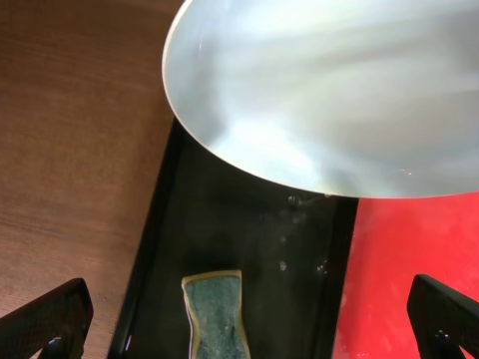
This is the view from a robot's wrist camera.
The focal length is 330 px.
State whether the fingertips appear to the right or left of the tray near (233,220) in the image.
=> Right.
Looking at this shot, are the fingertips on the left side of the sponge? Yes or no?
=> No.
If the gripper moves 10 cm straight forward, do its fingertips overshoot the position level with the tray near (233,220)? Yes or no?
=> No.
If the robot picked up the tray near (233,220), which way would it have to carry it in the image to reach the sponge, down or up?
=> Down.
